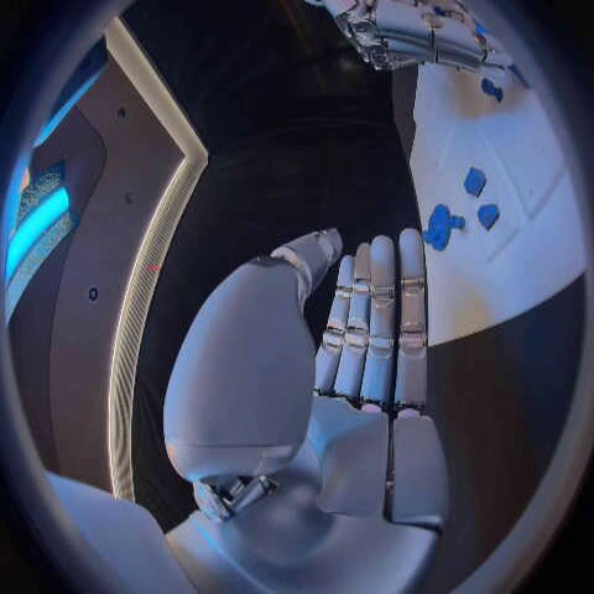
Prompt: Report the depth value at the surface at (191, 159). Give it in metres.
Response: ~1.502 m

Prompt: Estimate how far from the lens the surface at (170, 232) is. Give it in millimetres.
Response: ~1435 mm

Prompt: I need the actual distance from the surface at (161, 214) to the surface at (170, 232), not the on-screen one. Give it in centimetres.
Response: ~18.6 cm

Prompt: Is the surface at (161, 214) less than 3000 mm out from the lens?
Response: yes

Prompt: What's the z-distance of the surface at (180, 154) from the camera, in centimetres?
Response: ~142.8 cm

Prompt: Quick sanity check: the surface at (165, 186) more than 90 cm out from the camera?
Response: yes

